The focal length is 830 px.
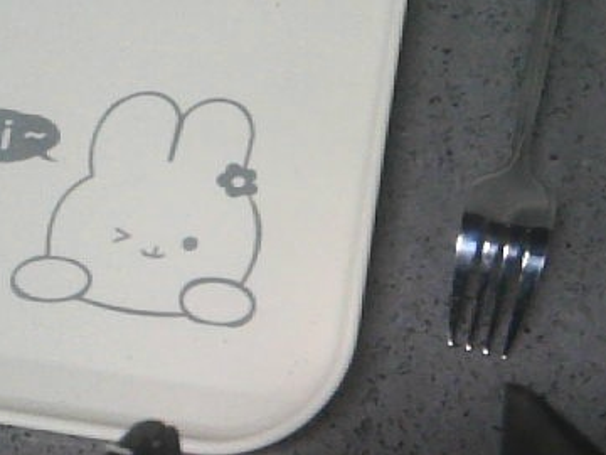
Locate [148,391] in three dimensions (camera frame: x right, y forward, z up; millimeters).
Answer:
(-40, 214, -42)

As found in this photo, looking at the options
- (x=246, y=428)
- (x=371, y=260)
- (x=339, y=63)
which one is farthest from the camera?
(x=339, y=63)

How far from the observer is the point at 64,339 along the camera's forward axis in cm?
22.2

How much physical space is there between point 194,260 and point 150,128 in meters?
0.046

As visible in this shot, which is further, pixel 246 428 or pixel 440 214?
pixel 440 214

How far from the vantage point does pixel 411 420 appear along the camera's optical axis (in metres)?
0.210

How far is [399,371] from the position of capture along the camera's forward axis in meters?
0.215

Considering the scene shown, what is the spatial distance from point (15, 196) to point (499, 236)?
13.7 cm

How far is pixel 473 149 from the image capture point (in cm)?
24.4

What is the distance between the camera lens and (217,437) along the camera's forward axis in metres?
0.207

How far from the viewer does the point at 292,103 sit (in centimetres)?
25.2

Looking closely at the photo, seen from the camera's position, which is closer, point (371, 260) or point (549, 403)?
point (549, 403)

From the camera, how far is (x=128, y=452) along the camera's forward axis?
0.332 feet

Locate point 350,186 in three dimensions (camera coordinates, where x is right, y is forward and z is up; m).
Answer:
(0.014, 0.238, 0.012)

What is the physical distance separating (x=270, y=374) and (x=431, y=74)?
106mm

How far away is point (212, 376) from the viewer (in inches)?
8.48

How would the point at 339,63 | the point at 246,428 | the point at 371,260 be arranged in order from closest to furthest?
the point at 246,428
the point at 371,260
the point at 339,63

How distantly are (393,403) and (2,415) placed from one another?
0.097 metres

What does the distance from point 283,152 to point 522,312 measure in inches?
3.24

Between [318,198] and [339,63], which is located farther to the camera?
[339,63]

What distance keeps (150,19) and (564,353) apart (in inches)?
6.38

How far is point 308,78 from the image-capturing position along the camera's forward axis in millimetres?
255

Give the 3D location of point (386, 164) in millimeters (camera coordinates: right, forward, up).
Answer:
(25, 243, 19)
